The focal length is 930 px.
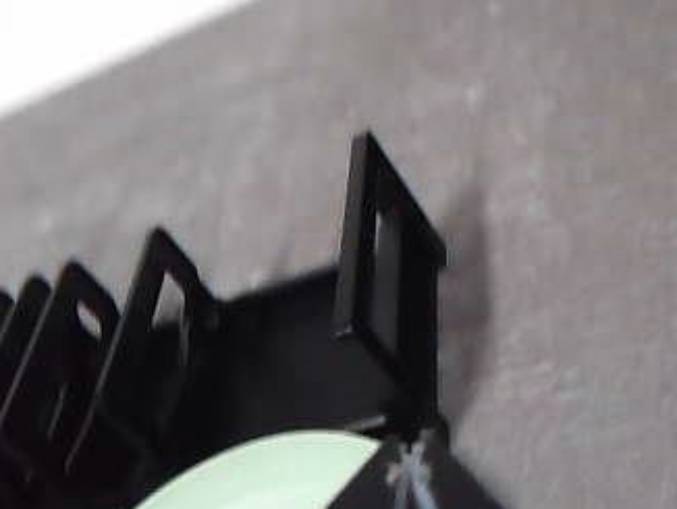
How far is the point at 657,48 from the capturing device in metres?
0.461

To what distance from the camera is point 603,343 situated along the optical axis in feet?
1.161

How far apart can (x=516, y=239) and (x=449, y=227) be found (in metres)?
0.041

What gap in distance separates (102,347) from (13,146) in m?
0.406

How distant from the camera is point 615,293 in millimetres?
368

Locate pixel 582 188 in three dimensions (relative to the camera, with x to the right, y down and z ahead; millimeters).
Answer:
(111, -30, 421)

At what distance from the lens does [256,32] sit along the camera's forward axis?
2.378ft

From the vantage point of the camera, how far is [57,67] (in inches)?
33.80

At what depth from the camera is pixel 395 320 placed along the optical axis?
36.6 centimetres

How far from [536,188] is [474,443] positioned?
0.139m

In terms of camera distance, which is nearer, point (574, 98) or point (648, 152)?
point (648, 152)

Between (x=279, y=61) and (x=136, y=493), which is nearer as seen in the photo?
(x=136, y=493)

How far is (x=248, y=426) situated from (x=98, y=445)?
6.4 centimetres

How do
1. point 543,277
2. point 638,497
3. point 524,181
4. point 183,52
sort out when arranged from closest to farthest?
1. point 638,497
2. point 543,277
3. point 524,181
4. point 183,52

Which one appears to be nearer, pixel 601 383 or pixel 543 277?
pixel 601 383

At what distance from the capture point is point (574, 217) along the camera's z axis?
41.0 cm

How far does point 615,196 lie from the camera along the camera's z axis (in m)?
0.405

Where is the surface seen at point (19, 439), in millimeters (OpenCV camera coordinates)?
(-130, 76, 394)

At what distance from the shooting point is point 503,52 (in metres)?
0.530

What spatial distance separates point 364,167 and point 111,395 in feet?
0.439

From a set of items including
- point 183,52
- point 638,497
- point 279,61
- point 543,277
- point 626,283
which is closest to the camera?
point 638,497

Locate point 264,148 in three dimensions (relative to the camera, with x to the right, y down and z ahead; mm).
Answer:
(-46, -67, 595)

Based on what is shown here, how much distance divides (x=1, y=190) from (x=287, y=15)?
262mm
